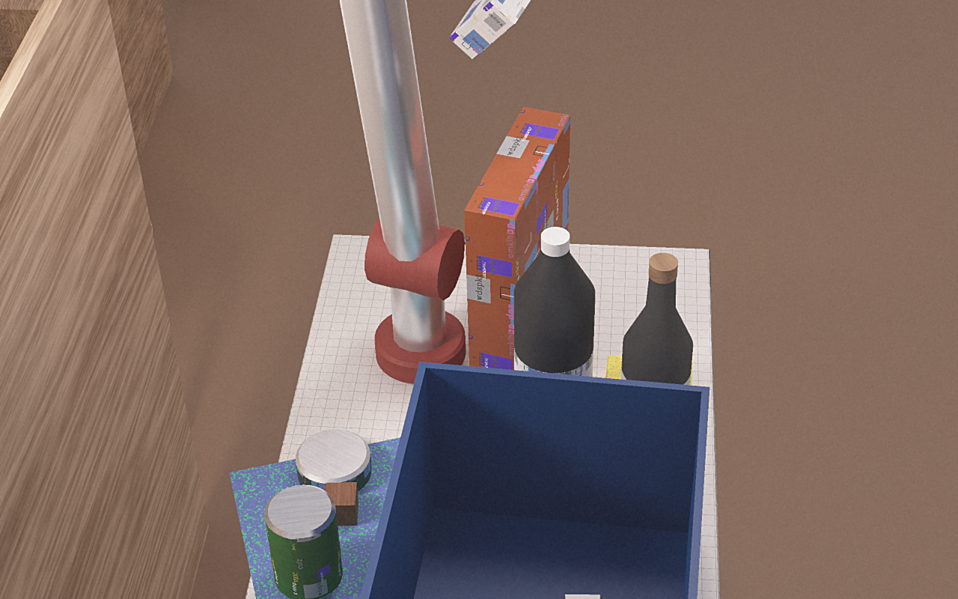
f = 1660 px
Question: If I'm looking through this camera, how far away is the can near <304, 542>?
Answer: approximately 1.70 m

Question: how far apart the can near <304, 542> and the box near <513, 227>
Answer: approximately 0.41 m

Question: Measure the straight-line distance from pixel <382, 343> to the cube near <344, 502>.
Answer: approximately 0.26 m

Question: Relative to the camera, is the cube near <344, 502> nearer than pixel <766, 582>? Yes or no?
Answer: yes

Question: As seen in the photo, which lies farther from the camera: pixel <63, 460> or pixel <884, 487>?
Answer: pixel <884, 487>

